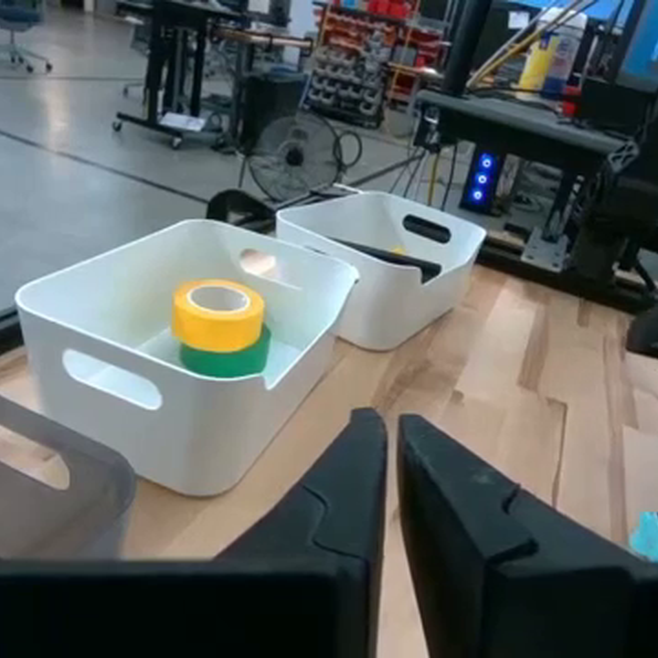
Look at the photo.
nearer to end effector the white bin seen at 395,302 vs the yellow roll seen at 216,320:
the yellow roll
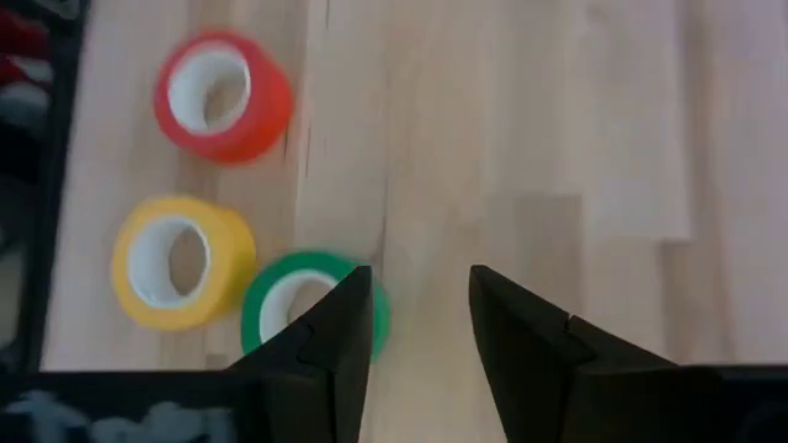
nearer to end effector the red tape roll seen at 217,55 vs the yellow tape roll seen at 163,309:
the yellow tape roll
